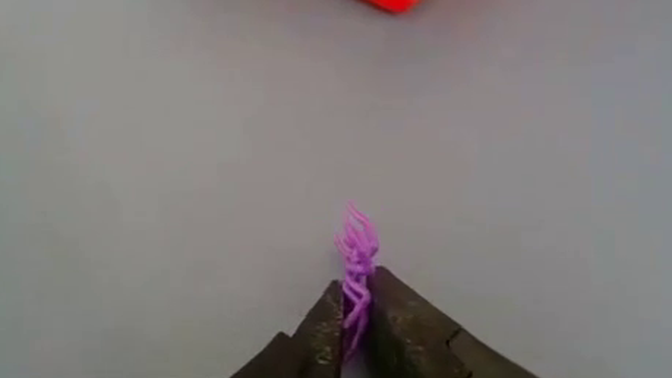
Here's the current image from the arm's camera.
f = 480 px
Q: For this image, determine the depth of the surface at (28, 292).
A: 10.5 cm.
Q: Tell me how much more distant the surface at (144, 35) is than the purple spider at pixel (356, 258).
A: 4.0 cm.
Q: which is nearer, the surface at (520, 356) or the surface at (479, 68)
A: The surface at (520, 356).
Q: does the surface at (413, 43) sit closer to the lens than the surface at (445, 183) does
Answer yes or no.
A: No.
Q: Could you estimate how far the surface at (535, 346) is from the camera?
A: 10.7 cm.
